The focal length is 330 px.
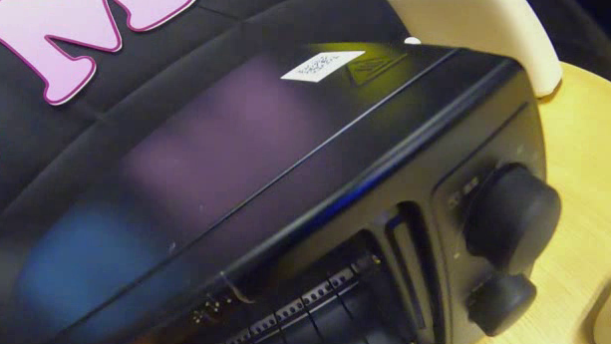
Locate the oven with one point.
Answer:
[242,193]

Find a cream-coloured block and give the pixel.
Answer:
(481, 19)

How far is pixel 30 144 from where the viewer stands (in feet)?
1.39

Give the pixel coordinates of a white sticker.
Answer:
(322,65)

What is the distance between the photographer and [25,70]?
15.31 inches

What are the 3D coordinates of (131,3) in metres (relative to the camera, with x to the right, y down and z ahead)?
(-0.258, -0.365, 0.449)

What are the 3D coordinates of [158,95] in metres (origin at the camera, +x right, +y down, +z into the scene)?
(-0.240, -0.164, 0.518)

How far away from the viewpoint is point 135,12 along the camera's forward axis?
45.8 centimetres

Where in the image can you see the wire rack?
[313,333]

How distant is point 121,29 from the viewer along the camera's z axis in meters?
0.46

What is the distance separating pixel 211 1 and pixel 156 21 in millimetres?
110

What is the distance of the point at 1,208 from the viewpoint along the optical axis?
1.352 ft

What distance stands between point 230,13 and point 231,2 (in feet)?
0.09

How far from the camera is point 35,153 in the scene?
433mm

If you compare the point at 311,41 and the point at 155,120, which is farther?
the point at 311,41

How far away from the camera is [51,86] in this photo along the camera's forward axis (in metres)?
0.42

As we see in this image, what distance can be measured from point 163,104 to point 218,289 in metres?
0.54

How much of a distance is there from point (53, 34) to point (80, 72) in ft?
0.34

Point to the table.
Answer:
(591,164)

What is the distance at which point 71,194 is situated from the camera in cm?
48.2

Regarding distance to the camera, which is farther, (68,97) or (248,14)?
(248,14)
